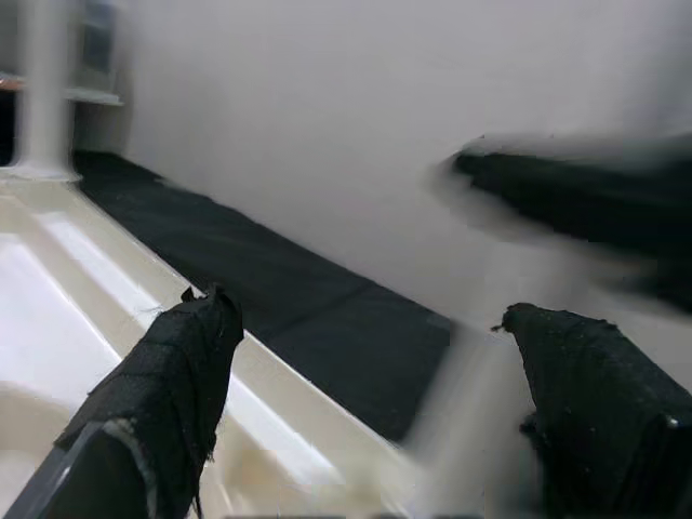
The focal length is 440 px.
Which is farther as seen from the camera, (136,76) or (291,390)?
(136,76)

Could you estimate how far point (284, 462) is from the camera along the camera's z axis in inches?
8.30

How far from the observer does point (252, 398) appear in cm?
23.8

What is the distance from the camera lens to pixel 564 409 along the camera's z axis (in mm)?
81

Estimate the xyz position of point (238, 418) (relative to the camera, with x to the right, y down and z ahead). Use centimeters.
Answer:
(-5.8, 8.3, 22.8)

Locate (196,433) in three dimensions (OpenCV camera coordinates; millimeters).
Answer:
(-26, 29, 73)

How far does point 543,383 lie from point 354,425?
0.163 metres

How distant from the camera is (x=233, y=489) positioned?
0.637 ft

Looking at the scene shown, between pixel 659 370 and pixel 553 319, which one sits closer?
pixel 659 370

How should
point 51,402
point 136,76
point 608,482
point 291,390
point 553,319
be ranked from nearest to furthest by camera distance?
1. point 608,482
2. point 553,319
3. point 51,402
4. point 291,390
5. point 136,76

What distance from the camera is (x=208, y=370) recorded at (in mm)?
80

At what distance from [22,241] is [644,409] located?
1.297 feet

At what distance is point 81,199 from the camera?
1.367 feet

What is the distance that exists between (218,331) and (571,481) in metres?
0.070

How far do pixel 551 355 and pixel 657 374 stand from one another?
0.021 meters

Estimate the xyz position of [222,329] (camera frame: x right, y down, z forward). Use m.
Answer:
(-0.026, 0.015, 0.090)

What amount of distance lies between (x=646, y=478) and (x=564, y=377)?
0.071ft

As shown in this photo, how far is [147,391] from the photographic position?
0.062 meters

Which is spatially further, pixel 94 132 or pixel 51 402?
pixel 94 132

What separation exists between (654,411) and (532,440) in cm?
2.8

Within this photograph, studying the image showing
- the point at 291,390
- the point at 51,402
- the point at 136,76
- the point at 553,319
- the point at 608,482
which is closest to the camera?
the point at 608,482

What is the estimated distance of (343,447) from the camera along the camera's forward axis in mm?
221

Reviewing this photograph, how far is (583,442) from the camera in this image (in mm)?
74
